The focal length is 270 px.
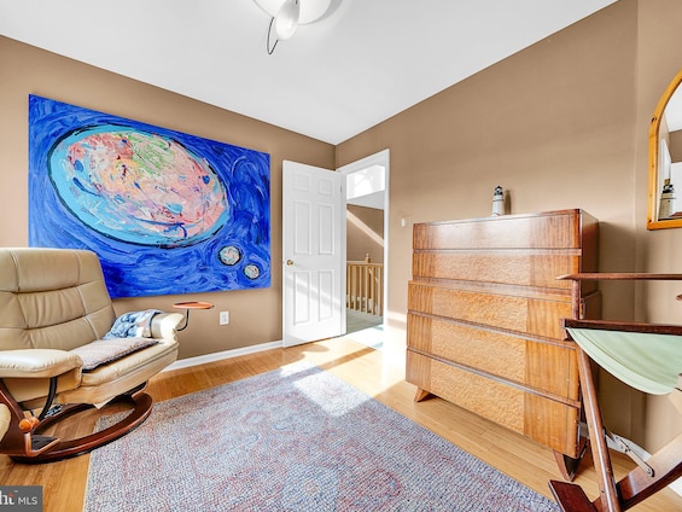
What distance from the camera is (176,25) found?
171cm

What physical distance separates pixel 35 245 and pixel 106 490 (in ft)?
5.54

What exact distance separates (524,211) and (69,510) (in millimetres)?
2734

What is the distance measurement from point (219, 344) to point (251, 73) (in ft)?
7.83

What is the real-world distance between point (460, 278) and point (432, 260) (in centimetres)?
22

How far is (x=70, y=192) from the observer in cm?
198

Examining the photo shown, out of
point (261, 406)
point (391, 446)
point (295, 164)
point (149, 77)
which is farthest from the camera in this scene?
point (295, 164)

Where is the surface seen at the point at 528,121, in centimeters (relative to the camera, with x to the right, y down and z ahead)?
(125, -90, 181)

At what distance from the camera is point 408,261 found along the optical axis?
261cm

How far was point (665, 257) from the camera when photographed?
1278mm

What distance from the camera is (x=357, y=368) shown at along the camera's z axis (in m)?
2.41

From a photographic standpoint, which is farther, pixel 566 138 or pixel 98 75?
pixel 98 75

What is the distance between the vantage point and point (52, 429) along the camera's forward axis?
1.59 m

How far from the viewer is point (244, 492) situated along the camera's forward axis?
1175mm

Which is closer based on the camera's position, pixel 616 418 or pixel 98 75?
pixel 616 418

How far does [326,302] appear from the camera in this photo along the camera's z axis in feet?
10.7

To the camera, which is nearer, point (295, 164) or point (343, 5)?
point (343, 5)

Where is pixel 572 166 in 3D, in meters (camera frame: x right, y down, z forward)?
(1.40, -0.54, 1.63)

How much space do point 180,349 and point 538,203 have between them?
120 inches

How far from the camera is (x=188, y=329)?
8.16 feet

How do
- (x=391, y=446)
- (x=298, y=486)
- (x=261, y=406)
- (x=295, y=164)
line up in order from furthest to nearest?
1. (x=295, y=164)
2. (x=261, y=406)
3. (x=391, y=446)
4. (x=298, y=486)

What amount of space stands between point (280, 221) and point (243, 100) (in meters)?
1.18

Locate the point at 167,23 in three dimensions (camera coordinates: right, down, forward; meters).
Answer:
(-1.06, -1.42, 1.69)
